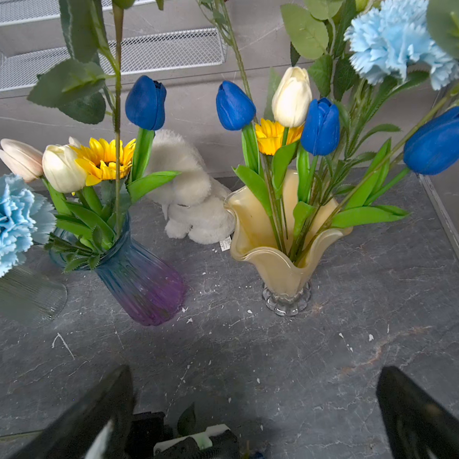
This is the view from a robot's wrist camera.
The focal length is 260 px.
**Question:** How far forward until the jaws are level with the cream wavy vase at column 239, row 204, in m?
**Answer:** 0.243 metres

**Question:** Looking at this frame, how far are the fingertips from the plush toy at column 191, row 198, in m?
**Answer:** 0.353 metres

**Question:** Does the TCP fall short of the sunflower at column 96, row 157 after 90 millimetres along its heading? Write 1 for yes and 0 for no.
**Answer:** 1

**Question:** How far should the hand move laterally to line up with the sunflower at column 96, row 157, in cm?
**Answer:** 18.4 centimetres to the left

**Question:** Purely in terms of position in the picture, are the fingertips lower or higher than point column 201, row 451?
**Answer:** higher

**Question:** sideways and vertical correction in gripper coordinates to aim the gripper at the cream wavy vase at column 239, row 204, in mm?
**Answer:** 29 millimetres to the left; 31 millimetres down

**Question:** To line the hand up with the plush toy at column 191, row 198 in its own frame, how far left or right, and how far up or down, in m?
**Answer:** 0.116 metres to the left; 0.055 metres down

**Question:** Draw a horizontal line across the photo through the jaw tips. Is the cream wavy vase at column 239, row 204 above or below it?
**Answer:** above

